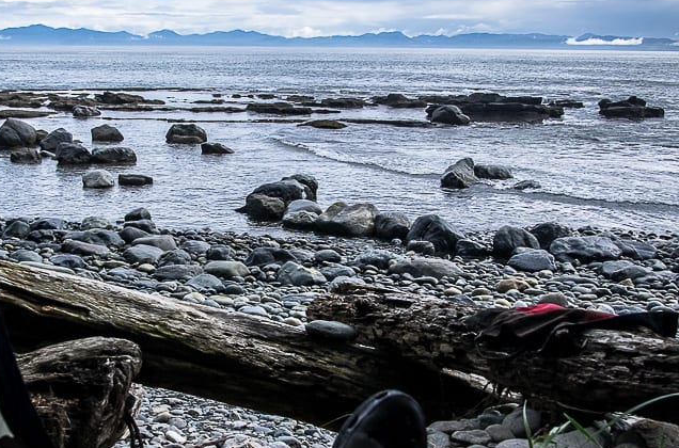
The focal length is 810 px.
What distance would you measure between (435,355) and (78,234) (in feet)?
25.2

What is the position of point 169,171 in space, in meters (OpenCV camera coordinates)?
(-4.01, -1.25, 19.01)

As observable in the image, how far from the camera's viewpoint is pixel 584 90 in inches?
2443

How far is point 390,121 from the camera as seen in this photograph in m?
33.9

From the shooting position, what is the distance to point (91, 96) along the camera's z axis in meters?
46.0

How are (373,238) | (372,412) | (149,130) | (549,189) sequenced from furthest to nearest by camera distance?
1. (149,130)
2. (549,189)
3. (373,238)
4. (372,412)

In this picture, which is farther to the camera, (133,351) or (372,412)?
(133,351)

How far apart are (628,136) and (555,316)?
27589 mm

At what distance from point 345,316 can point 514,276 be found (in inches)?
208

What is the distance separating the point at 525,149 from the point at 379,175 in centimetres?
762

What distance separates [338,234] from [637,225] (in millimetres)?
5290

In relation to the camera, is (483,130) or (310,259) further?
(483,130)

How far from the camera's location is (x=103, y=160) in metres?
20.0

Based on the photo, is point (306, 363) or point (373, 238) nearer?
point (306, 363)

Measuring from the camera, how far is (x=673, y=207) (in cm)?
1569

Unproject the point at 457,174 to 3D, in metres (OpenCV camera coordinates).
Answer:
(2.50, -1.05, 17.47)

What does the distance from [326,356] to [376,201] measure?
1115 cm

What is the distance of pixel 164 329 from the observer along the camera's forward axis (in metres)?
4.28

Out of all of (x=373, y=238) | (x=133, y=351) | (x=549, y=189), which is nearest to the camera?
(x=133, y=351)

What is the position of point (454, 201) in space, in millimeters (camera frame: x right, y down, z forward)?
(2186, -438, 15723)

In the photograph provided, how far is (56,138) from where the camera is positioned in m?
22.2

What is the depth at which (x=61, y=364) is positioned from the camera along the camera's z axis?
3394mm

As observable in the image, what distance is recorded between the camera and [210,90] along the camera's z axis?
56.6m
